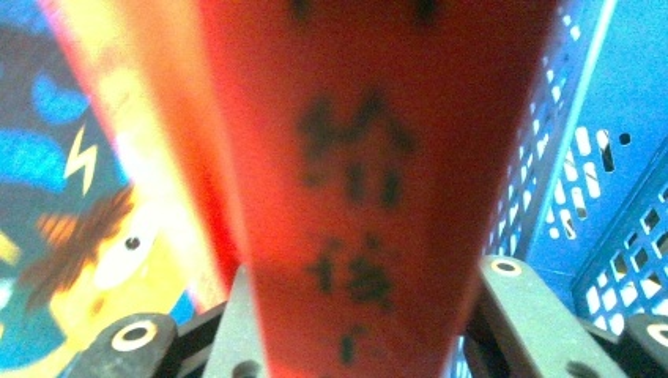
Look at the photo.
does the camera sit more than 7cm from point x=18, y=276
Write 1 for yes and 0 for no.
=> 1
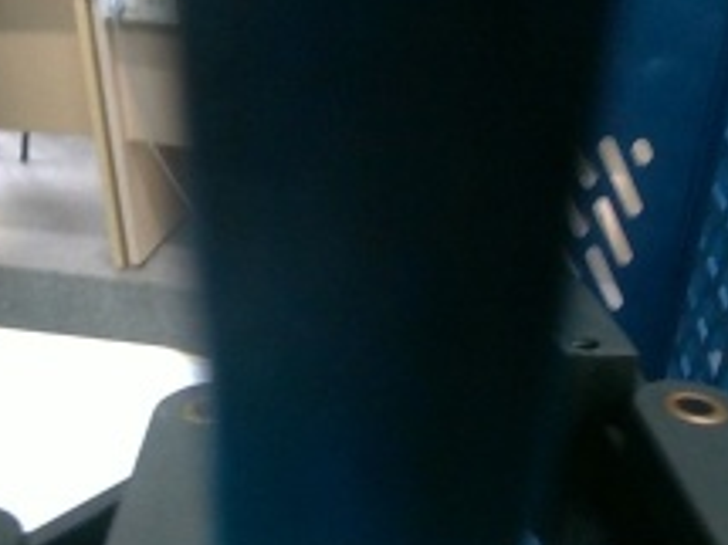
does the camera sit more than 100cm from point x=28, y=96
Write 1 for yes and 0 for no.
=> 1
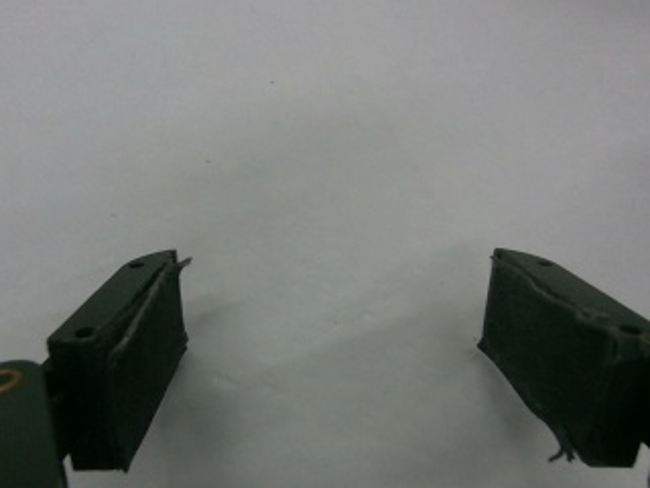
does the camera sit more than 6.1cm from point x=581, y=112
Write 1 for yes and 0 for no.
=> 1
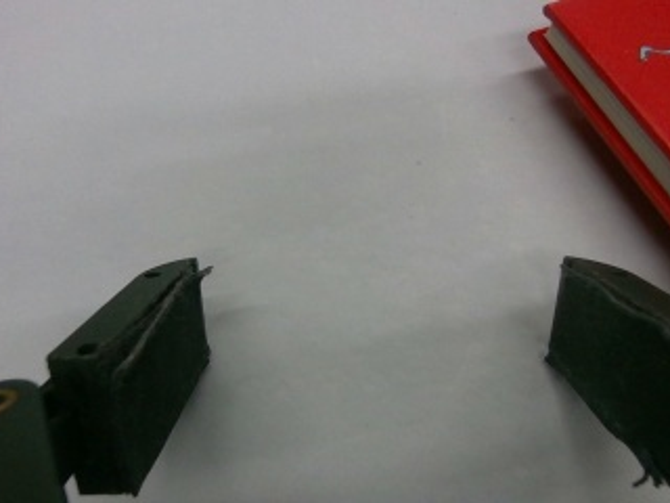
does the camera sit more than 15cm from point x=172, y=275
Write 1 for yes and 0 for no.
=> 0
